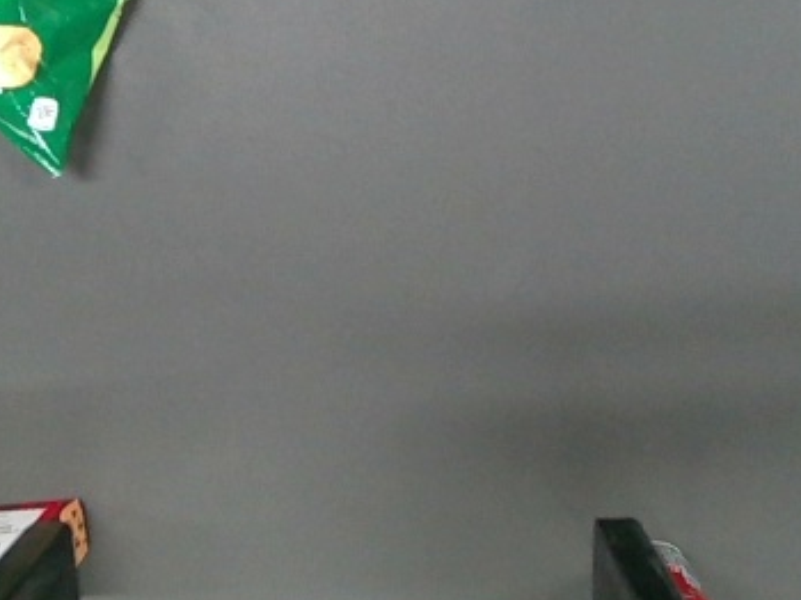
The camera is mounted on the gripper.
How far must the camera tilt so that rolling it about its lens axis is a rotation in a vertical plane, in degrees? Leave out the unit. 77
